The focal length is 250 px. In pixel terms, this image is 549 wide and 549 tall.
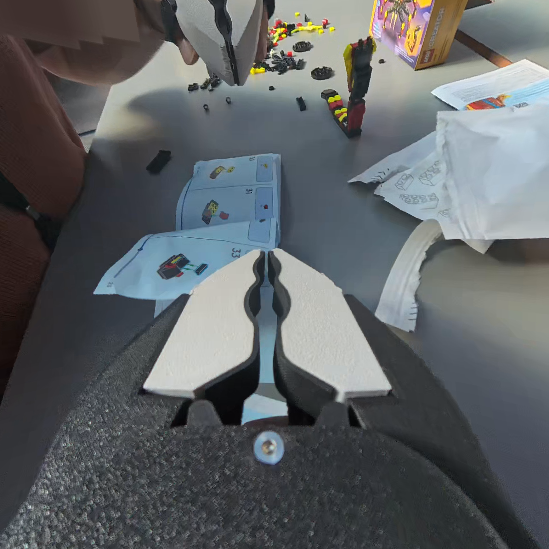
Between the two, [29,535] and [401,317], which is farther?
[401,317]

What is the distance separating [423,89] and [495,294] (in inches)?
11.51

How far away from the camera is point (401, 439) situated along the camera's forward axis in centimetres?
5.5

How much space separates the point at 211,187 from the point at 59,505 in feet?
0.87

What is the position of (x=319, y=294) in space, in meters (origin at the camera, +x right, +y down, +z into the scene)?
(0.017, 0.007, 0.096)

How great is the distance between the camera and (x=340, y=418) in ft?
0.19

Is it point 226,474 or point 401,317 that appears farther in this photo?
point 401,317

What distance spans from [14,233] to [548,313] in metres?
0.46

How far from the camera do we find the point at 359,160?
0.28 m

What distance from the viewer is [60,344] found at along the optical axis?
8.73 inches

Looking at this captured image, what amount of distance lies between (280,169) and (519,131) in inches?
7.83

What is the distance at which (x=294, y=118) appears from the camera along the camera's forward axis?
344 millimetres

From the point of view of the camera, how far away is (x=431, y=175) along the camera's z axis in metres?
0.23

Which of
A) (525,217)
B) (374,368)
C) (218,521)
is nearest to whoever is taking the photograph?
(218,521)

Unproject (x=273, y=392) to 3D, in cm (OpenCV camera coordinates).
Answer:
(-0.1, 8.3, 17.9)

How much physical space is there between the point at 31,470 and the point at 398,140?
44.1 centimetres

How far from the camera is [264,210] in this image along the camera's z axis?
9.86 inches

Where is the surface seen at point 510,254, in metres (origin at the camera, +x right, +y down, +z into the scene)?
(0.186, -0.016, 0.206)

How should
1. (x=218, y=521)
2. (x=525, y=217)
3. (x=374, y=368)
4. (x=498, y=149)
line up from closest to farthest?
(x=218, y=521) < (x=374, y=368) < (x=525, y=217) < (x=498, y=149)

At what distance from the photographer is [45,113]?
0.28 meters

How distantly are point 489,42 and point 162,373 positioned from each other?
57.6cm

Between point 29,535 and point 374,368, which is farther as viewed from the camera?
point 374,368

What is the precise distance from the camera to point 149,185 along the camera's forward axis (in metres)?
0.32
